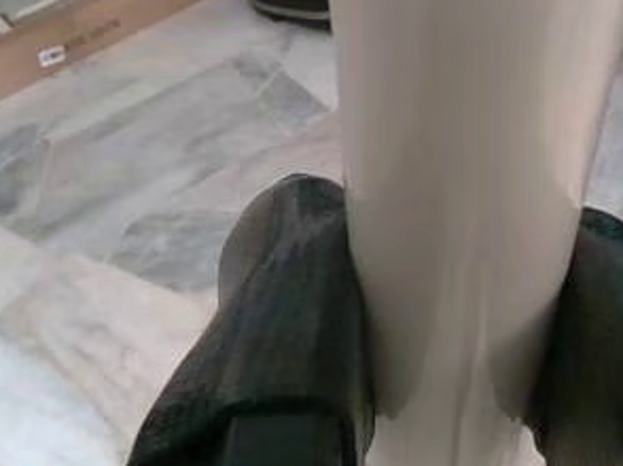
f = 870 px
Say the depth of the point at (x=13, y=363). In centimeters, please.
Roughly 111.3 cm from the viewpoint.

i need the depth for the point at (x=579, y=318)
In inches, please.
I'd estimate 3.0 in.

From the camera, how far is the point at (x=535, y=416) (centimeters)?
It's about 9.1 cm away.

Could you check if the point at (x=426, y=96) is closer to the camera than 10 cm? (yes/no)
yes

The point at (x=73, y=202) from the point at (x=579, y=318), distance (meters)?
Roughly 1.320 m in a straight line.

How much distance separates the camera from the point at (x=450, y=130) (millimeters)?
64 mm from the camera.

